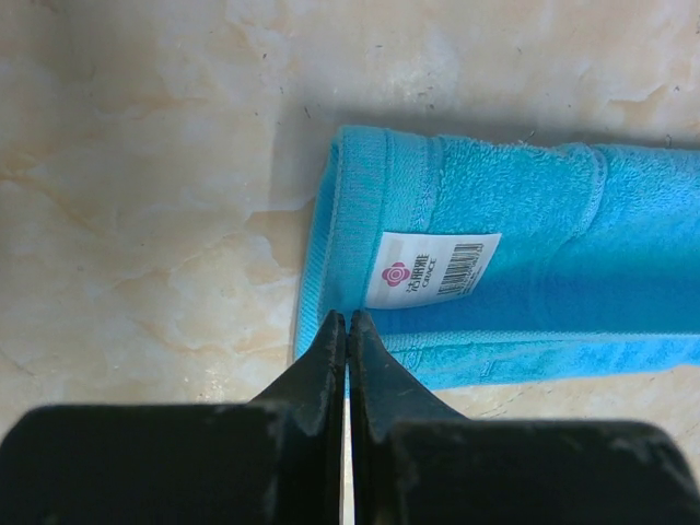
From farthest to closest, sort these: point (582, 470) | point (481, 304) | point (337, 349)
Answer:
point (481, 304) > point (337, 349) > point (582, 470)

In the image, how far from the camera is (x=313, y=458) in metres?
0.04

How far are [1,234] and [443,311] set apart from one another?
5.95 inches

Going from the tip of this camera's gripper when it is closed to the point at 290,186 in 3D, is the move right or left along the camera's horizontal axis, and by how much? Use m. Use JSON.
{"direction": "left", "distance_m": 0.021}

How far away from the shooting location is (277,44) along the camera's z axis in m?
0.15

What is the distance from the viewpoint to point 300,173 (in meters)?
0.17

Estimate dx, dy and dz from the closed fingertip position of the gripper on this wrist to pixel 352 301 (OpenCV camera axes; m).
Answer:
(0.001, -0.006, 0.015)

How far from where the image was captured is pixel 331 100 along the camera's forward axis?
0.522 ft

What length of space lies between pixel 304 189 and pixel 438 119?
5.5 centimetres

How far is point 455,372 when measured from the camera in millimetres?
183

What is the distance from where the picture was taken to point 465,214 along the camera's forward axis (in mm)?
159

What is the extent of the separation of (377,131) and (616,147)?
0.10m

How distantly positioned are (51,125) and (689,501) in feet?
0.54

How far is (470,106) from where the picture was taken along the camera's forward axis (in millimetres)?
175

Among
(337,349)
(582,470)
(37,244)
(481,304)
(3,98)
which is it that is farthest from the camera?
(481,304)

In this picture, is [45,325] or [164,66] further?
[45,325]

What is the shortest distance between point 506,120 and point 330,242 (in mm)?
88

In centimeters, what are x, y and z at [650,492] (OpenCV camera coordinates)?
(1.9, 1.5, 3.0)

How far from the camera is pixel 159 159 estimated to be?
152 mm

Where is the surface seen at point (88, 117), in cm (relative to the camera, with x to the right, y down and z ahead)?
(-7.9, -4.4, 14.1)

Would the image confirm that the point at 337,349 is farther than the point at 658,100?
No

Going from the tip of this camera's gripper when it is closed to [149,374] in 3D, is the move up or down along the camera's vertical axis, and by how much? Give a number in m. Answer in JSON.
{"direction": "down", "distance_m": 0.026}

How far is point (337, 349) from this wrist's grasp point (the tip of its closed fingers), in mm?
39

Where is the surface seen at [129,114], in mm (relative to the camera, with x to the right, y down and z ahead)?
(-68, -46, 144)

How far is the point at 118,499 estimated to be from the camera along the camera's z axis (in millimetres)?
30

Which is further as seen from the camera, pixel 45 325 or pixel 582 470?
pixel 45 325

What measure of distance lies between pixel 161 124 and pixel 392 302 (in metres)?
0.10
